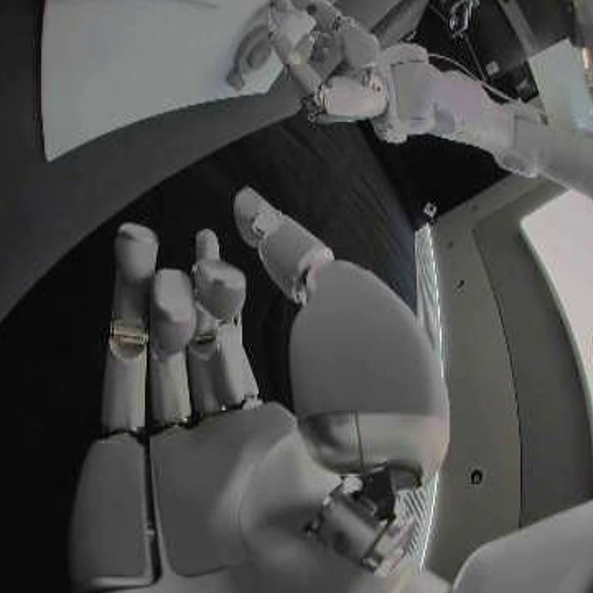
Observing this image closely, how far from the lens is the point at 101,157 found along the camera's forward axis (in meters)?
0.145

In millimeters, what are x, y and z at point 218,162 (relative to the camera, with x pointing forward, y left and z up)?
(831, 327, 464)

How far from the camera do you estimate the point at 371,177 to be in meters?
2.088

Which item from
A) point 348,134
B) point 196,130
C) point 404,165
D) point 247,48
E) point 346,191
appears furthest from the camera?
point 404,165

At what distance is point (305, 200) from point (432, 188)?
225.2cm

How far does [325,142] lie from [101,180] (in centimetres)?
170.2

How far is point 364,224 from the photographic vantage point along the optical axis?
1.687 m

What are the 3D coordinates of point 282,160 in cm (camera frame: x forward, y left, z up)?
(114.0, 6.5, 61.0)

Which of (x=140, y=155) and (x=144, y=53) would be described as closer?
(x=144, y=53)

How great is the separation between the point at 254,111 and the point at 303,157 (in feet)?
3.259

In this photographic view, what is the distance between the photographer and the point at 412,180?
2.495m

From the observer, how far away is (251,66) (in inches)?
8.27

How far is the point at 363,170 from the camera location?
1.961 metres

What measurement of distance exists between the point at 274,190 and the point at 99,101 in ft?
3.280

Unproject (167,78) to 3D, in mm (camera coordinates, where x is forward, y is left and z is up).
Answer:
(141, 117, 166)

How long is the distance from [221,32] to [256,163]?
35.94 inches

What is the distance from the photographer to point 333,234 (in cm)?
133.7

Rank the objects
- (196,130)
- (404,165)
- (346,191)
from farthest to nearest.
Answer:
(404,165) > (346,191) > (196,130)

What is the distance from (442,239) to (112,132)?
317.1 cm

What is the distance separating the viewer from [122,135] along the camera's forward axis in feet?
0.507

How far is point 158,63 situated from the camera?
0.119m

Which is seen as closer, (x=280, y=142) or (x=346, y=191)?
(x=280, y=142)

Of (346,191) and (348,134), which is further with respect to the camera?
(348,134)
